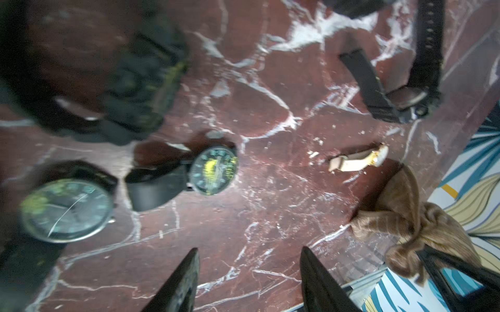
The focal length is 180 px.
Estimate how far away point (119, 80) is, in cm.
6.1
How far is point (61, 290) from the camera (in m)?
0.136
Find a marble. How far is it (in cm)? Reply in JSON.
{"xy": [269, 89], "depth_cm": 14.3}
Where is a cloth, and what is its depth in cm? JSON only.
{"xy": [417, 221], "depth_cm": 22.7}
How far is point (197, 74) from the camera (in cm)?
11.7
